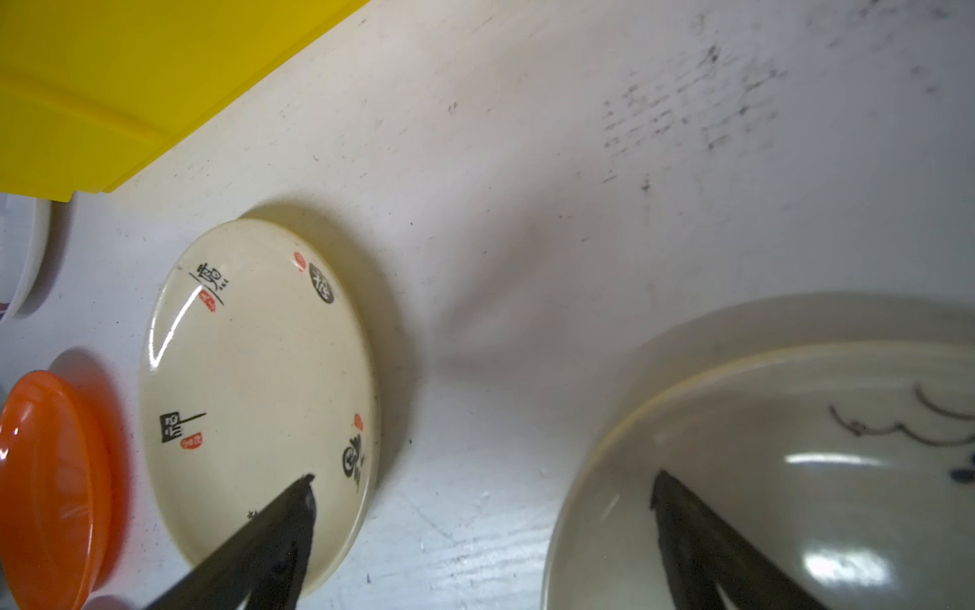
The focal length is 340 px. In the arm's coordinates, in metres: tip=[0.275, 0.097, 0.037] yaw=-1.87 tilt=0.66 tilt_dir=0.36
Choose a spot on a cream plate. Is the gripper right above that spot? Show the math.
Cream plate: at (791, 476)
Spot straight below the gripper: (514, 459)
Offset right in the picture ~ 0.075 m
Offset up in the picture ~ 0.007 m, after correcting for the viewing angle (in raw pixels, the point is below the landing spot)
Picture right, in the arm's axes = (cos(yaw), sin(yaw)) = (cos(-1.87), sin(-1.87)) = (-0.295, -0.956)
Picture up, in the arm's axes = (-sin(yaw), cos(yaw)) = (0.956, -0.295)
Move = offset right * picture right + offset up * picture up = 0.075 * (-0.295, -0.956) + 0.007 * (0.956, -0.295) = (-0.015, -0.074) m
New position = tip + move = (0.275, 0.097) + (-0.015, -0.074) = (0.260, 0.023) m
Length of the move = sqrt((-0.015)**2 + (-0.074)**2) = 0.076 m
Lined up (within 0.02 m)? 0.076 >= 0.02, so no
